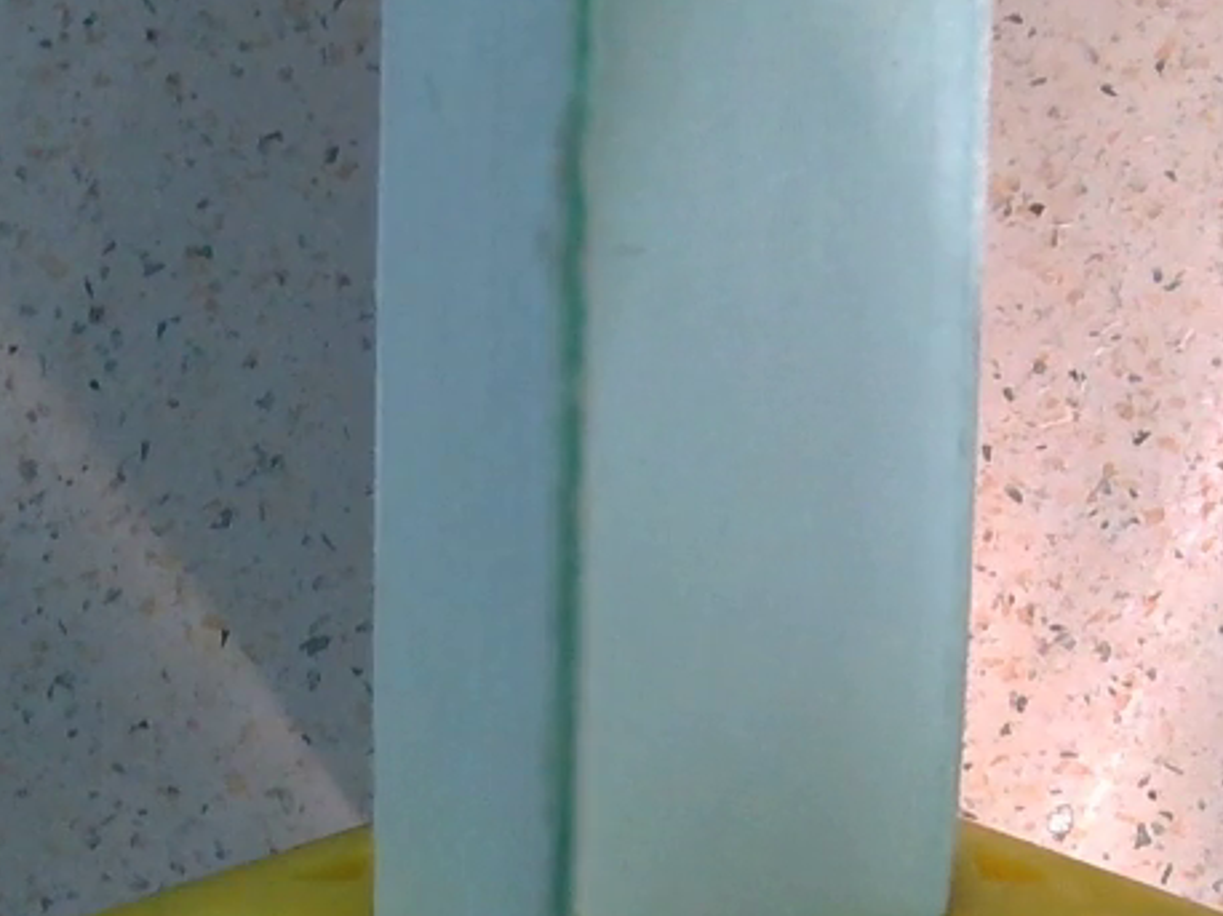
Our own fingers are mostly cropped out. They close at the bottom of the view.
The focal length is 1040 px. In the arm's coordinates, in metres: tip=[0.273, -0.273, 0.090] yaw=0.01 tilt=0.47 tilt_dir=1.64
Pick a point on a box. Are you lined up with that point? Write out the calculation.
Box: pixel (706, 444)
Going straight down, the gripper lands at: (665, 877)
Offset right in the image: about 0.003 m
Offset up in the image: about 0.038 m
Image right, in the arm's axes = (cos(yaw), sin(yaw)) = (cos(0.01), sin(0.01)) = (1.000, 0.010)
Image up, in the arm's axes = (-sin(yaw), cos(yaw)) = (-0.010, 1.000)
Move = offset right * image right + offset up * image up = 0.003 * (1.000, 0.010) + 0.038 * (-0.010, 1.000) = (0.003, 0.038) m
Goal = tip + move = (0.273, -0.273) + (0.003, 0.038) = (0.276, -0.235) m
Length of the move = sqrt(0.003^2 + 0.038^2) = 0.038 m
Lined up (within 0.02 m)? 0.038 >= 0.02, so no
